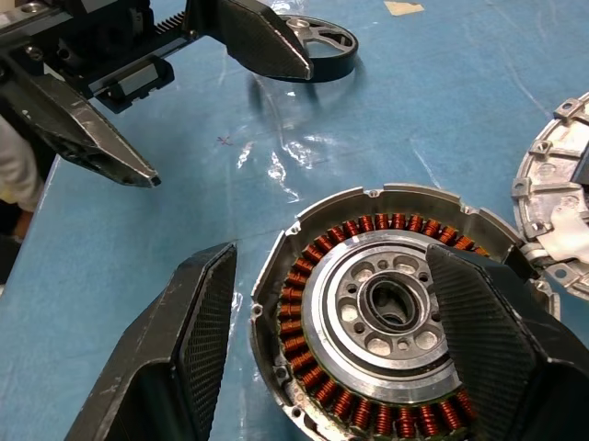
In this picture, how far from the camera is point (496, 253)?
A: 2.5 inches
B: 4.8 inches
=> B: 4.8 inches
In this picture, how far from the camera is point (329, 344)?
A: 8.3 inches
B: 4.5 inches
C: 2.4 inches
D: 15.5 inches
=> B: 4.5 inches
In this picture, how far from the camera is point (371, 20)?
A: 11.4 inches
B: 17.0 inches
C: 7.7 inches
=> A: 11.4 inches
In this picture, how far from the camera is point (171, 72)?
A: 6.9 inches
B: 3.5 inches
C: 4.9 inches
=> A: 6.9 inches
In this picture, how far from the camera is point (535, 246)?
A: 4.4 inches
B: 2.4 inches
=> A: 4.4 inches
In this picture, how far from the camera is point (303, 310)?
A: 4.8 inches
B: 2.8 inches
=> A: 4.8 inches
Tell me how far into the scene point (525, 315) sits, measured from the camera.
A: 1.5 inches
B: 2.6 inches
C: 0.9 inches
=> B: 2.6 inches
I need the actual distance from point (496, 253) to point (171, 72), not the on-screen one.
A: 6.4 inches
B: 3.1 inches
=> A: 6.4 inches
